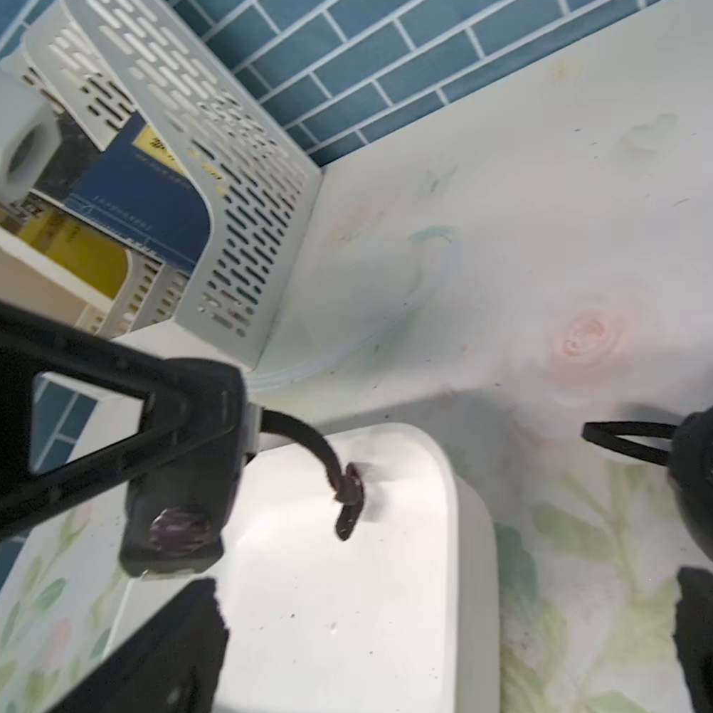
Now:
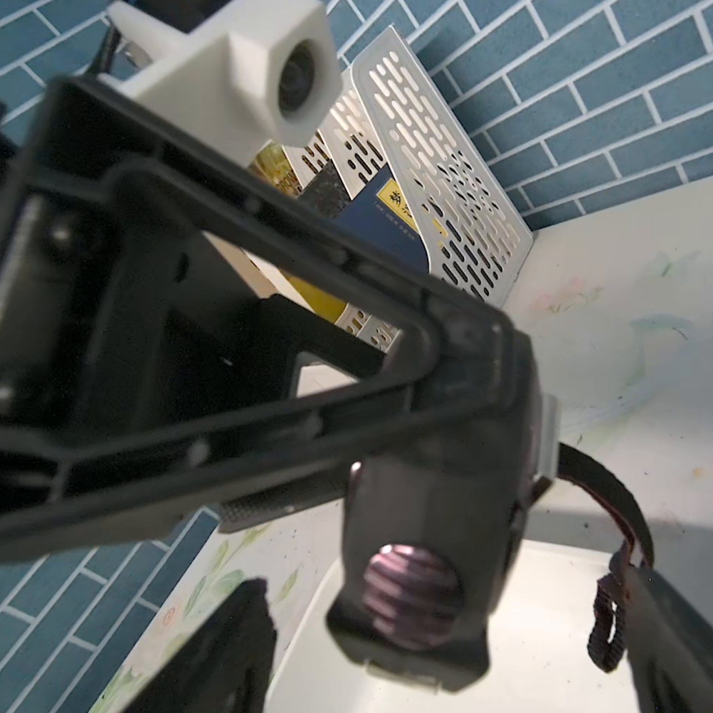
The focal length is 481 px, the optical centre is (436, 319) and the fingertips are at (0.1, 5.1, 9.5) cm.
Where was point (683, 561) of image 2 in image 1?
[455, 418]
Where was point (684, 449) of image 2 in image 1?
[454, 332]
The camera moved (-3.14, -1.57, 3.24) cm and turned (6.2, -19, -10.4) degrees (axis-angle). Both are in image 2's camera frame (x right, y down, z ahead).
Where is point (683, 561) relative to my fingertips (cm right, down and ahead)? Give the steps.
Same point in image 1: (455, 418)
Lens distortion: small
Corrected for the turn = (455, 418) rotated by (-6.2, 19, 10.4) degrees = (600, 500)
Parallax in x = 600 - 683 = -83 px
Pixels from centre = 600 - 436 = 164 px
Depth = (focal length * move right - pixels from centre * move ahead) / parallax = (481 * (-3.14) - 164 * 3.24) / (-83) = (-1510.34 - 531.36) / (-83) = -2041.7 / (-83) = 24.6 cm
Right of the camera: about 12.6 cm
Down from the camera: about 11.5 cm
Offset = (right, down, depth) - fingertips = (12.6, 11.5, 24.6) - (0.1, 5.1, 9.5) = (12.5, 6.4, 15.1) cm
Between the fingers? no
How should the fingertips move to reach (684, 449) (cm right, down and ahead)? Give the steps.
Same point in image 1: (454, 332)
Lens distortion: small
Corrected for the turn = (454, 332) rotated by (-6.2, 19, 10.4) degrees = (614, 406)
Parallax in x = 614 - 684 = -70 px
Pixels from centre = 614 - 436 = 178 px
Depth = (focal length * move right - pixels from centre * move ahead) / parallax = (481 * (-3.14) - 178 * 3.24) / (-70) = (-1510.34 - 576.72) / (-70) = -2087.06 / (-70) = 29.8 cm
Right of the camera: about 15.4 cm
Down from the camera: about 7.5 cm
Offset = (right, down, depth) - fingertips = (15.4, 7.5, 29.8) - (0.1, 5.1, 9.5) = (15.3, 2.4, 20.3) cm
Between the fingers? no
